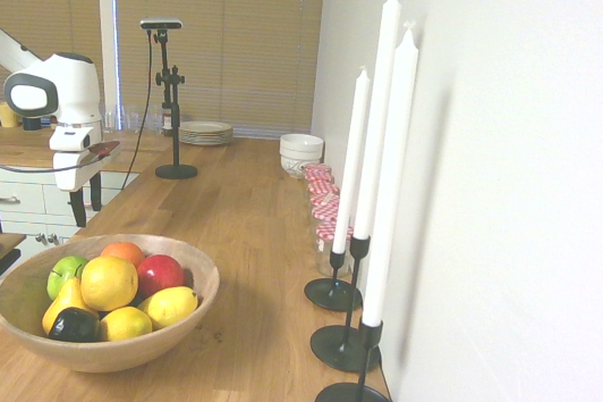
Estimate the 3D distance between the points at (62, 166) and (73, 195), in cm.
8.2
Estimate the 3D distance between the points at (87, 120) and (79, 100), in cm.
4.3
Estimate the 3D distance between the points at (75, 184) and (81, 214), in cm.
9.3
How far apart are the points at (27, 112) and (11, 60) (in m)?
0.167
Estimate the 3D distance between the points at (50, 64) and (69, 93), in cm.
6.5
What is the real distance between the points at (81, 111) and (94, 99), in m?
0.037
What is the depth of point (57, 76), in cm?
84.6
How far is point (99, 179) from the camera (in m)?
1.011
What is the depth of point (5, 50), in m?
0.929
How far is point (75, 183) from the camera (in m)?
0.859
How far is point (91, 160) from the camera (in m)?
0.940
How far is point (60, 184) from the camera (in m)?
0.856
